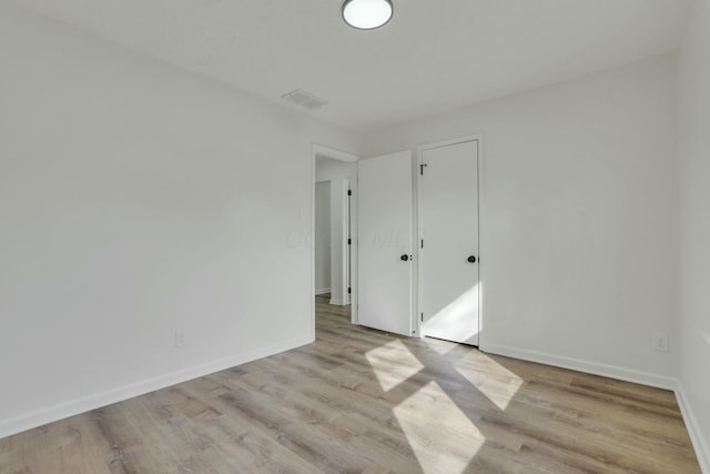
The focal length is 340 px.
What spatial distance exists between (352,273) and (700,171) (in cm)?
348

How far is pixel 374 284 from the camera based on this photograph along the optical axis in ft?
14.3

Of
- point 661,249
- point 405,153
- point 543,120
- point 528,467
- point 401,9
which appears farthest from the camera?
point 405,153

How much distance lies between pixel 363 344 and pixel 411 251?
3.97ft

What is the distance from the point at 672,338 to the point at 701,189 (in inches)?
52.8

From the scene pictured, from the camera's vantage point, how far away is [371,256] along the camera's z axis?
4.39m

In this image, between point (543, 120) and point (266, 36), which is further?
point (543, 120)

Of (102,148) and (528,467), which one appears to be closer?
(528,467)

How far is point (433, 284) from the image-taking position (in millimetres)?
3895

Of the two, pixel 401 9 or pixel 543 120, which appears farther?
pixel 543 120

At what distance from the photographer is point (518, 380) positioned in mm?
2748

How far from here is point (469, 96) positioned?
11.0ft

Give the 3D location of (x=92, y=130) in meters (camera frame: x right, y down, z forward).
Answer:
(-1.82, -0.74, 2.35)

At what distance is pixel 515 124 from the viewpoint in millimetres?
3303

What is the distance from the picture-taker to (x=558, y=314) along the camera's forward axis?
3045 mm

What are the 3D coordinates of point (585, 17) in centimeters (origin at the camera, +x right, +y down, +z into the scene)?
(149, -142, 218)

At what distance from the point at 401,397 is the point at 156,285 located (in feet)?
6.73

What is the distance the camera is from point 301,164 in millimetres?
3744

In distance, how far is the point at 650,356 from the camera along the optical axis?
104 inches

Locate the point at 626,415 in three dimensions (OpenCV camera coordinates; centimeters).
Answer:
(175, 116, 219)

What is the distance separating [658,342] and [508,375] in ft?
3.72

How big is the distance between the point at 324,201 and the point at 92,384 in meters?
4.96

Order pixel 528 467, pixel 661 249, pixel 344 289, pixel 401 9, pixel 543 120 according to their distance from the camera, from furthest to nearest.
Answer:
pixel 344 289, pixel 543 120, pixel 661 249, pixel 401 9, pixel 528 467
